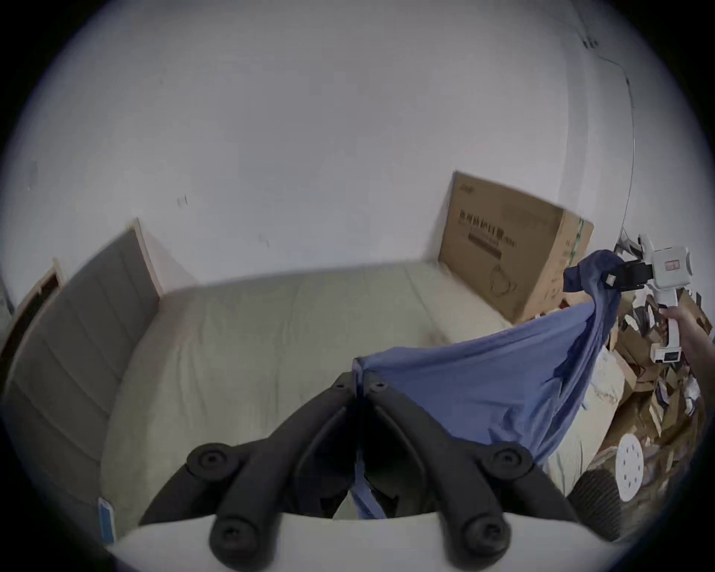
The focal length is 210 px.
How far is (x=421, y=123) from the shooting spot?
2.386ft

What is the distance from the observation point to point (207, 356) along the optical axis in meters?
0.520

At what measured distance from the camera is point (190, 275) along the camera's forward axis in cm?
78.8

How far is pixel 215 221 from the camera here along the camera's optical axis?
0.717 meters

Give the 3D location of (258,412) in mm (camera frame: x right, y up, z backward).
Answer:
(-235, -297, -410)

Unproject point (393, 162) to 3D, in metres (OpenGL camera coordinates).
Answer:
(0.156, 0.541, -0.815)

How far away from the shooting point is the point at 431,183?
0.915 m

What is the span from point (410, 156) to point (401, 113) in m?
0.207

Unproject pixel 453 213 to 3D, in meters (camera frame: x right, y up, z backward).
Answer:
(0.497, 0.384, -0.995)

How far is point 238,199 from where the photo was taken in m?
0.707

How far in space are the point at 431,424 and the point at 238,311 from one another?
0.795m

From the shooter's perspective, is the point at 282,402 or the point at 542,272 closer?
the point at 282,402

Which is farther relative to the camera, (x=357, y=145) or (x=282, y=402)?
(x=357, y=145)

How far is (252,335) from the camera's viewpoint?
0.614m

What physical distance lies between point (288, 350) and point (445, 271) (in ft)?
2.769

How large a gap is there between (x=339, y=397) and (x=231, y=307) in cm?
79.4

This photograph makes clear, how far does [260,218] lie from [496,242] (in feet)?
3.240

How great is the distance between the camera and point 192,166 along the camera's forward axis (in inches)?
22.22

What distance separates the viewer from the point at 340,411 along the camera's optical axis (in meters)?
0.076

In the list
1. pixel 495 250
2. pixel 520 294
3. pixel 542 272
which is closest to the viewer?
pixel 542 272

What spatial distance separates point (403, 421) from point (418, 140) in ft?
3.387

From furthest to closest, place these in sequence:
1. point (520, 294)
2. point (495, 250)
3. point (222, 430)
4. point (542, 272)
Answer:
1. point (495, 250)
2. point (520, 294)
3. point (542, 272)
4. point (222, 430)

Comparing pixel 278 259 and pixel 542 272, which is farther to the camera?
pixel 278 259
